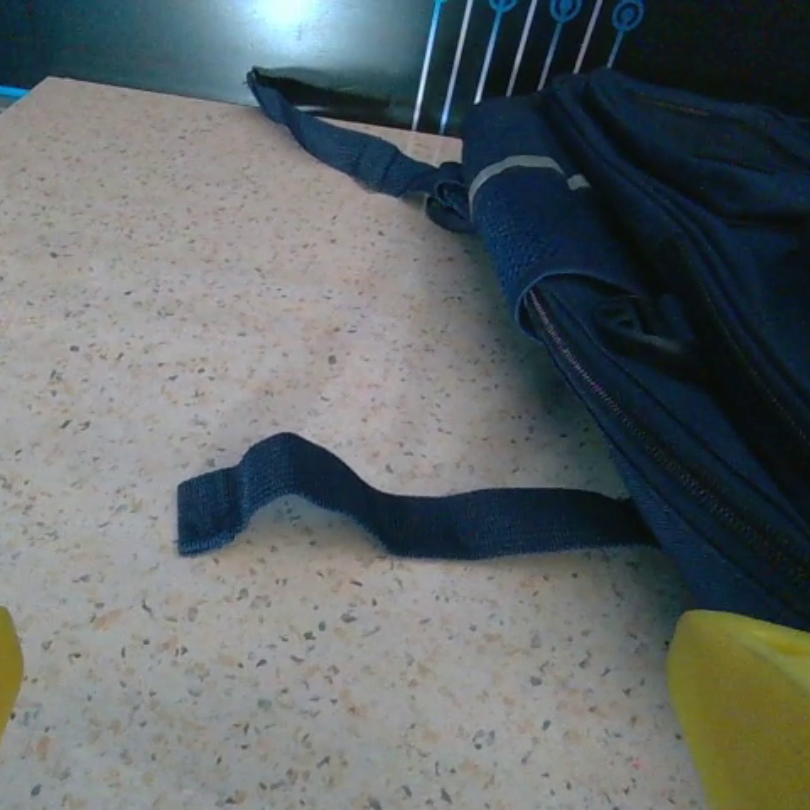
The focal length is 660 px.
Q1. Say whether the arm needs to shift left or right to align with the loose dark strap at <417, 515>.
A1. right

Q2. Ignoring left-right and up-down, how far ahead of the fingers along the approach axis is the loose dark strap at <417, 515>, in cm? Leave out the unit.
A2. 10.3

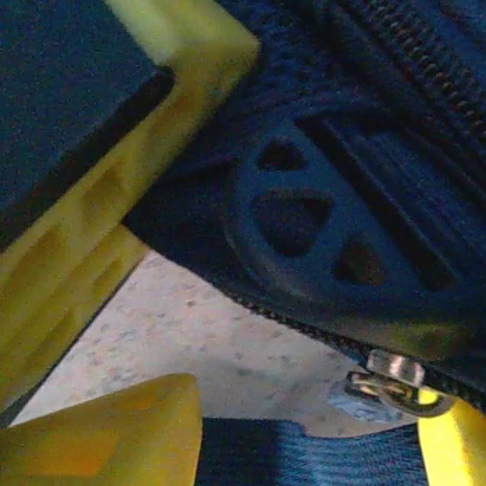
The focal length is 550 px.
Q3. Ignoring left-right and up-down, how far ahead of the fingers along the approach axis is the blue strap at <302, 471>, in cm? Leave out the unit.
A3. 2.8

